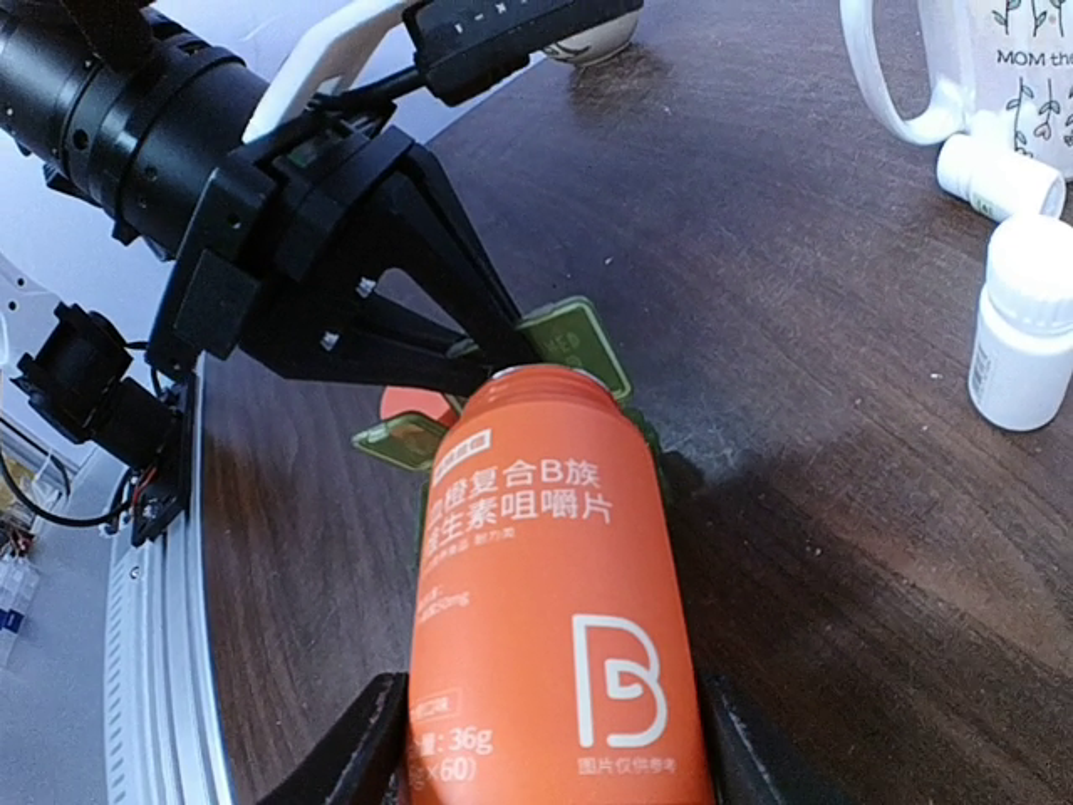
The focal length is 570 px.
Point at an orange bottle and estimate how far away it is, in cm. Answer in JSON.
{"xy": [554, 695], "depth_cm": 6.9}
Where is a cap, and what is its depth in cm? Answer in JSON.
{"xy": [1030, 250], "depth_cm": 10.0}
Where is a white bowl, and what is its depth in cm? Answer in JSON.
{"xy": [587, 49], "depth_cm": 43.6}
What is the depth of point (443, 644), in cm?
8.1
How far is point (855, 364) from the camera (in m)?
0.17
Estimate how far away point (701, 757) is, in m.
0.07
